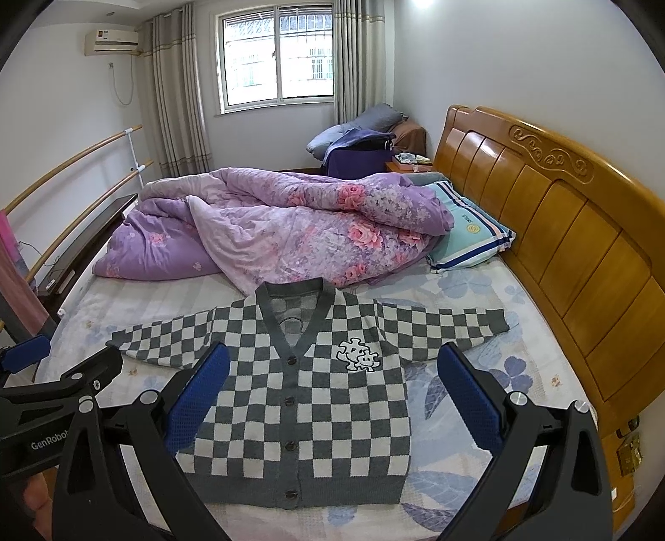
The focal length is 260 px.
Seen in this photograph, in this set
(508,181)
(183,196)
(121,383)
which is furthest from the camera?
(183,196)

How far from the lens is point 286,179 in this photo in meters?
1.179

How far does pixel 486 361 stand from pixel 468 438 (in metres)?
0.249

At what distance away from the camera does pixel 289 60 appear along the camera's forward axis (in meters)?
2.353

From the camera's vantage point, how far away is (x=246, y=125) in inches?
106.66

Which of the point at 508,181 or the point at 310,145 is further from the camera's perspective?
the point at 310,145

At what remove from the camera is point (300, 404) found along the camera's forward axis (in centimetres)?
57.3

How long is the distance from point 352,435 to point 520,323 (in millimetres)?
674

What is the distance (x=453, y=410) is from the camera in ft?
1.793

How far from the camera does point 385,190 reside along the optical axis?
85.5 cm

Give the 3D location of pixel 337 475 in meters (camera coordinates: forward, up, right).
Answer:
(0.440, -0.451, 0.011)

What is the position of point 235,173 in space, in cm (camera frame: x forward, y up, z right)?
(135.2, 56.2, -55.9)

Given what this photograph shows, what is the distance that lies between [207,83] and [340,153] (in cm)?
206.1

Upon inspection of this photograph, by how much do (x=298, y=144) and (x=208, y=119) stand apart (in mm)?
1225

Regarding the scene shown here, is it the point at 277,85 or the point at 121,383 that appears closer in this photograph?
the point at 121,383

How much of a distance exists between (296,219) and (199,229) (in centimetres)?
41.9

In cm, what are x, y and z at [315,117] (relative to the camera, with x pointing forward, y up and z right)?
(275.6, 185.2, -20.9)

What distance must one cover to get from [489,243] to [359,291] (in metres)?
0.590

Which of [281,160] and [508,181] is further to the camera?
[281,160]

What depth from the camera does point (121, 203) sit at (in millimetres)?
1891

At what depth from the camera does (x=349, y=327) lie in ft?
2.520

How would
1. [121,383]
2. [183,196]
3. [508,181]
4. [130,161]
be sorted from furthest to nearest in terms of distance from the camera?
1. [130,161]
2. [183,196]
3. [508,181]
4. [121,383]

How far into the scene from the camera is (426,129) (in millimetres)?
1949
